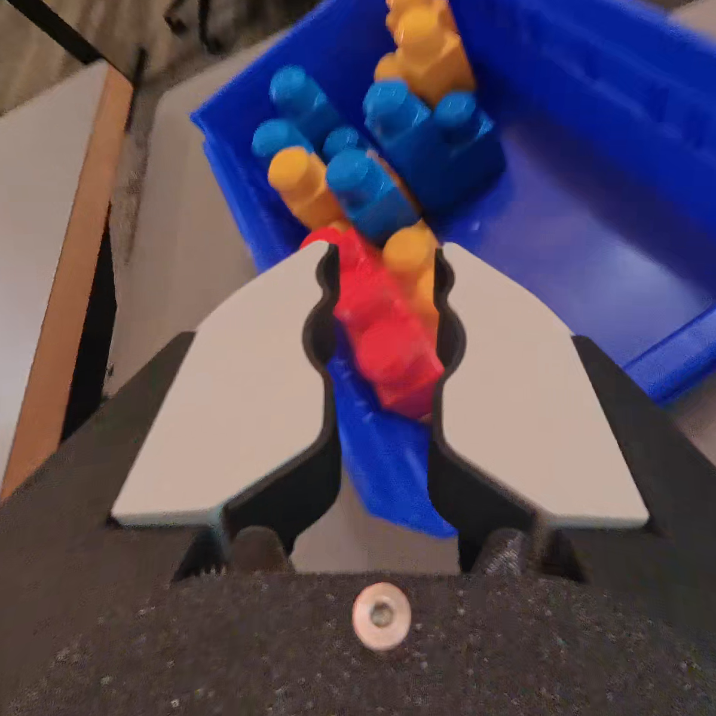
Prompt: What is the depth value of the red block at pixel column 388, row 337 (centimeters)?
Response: It's 19.9 cm away.

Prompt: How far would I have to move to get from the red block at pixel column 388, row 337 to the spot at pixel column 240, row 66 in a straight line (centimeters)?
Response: My estimate is 44.4 cm.

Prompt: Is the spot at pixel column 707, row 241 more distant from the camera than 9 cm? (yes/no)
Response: Yes

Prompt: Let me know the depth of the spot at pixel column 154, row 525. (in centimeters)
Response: Its depth is about 6.7 cm.

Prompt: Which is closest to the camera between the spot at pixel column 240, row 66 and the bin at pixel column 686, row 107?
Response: The bin at pixel column 686, row 107 is nearer the lens.

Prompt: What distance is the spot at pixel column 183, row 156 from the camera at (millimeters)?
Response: Approximately 479 mm.

